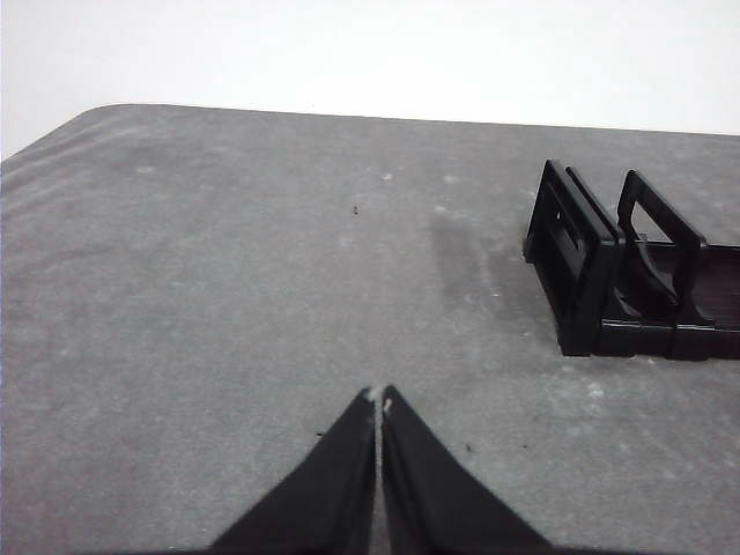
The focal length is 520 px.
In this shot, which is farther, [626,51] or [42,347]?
[626,51]

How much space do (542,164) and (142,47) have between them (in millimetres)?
508

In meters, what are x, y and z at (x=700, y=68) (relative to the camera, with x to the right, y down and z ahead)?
(0.407, -0.266, 0.667)

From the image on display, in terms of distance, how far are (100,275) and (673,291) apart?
374 mm

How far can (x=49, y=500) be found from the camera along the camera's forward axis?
0.221 metres

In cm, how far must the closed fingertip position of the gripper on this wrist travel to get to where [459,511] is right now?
5.1

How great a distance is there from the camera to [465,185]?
52.5 cm

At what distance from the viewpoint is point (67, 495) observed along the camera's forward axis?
223mm

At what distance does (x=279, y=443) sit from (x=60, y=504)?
9.2 centimetres

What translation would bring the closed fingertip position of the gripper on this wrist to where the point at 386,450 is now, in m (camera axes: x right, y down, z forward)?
(0.001, 0.005, -0.016)

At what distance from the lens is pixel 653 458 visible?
0.838 ft

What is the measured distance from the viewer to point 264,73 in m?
0.674

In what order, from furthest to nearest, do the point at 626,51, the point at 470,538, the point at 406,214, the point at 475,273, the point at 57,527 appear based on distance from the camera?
the point at 626,51 → the point at 406,214 → the point at 475,273 → the point at 57,527 → the point at 470,538

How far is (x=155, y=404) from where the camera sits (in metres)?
0.268

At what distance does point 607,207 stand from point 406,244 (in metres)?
0.214

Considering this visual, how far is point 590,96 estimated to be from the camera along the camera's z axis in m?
0.687

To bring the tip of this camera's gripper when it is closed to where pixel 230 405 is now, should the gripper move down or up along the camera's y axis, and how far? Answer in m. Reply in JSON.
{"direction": "down", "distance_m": 0.035}

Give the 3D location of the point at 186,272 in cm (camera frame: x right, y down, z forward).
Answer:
(-13.5, -0.4, 36.9)

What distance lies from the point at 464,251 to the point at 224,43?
445 millimetres

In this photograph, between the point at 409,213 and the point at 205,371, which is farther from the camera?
the point at 409,213

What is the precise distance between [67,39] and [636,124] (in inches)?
29.06

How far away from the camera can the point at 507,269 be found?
394 mm

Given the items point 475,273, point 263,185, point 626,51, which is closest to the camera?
point 475,273

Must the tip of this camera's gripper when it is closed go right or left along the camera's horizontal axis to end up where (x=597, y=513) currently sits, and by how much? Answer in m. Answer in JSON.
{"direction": "right", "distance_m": 0.094}

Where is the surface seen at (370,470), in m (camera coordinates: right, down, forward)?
(-0.002, 0.038, 0.103)

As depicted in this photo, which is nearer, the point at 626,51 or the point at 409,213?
the point at 409,213

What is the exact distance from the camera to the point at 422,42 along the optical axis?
0.652m
